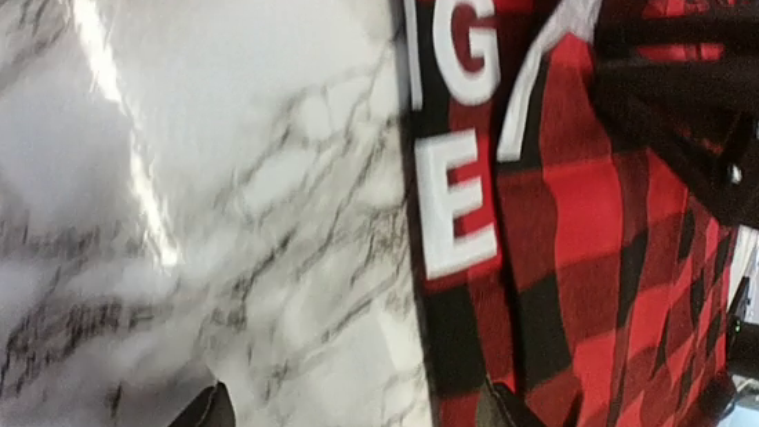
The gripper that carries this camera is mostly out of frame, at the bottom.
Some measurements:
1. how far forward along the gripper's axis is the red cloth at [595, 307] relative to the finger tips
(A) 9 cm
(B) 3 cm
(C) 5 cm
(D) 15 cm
(C) 5 cm
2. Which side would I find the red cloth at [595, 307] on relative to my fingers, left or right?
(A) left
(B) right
(B) right
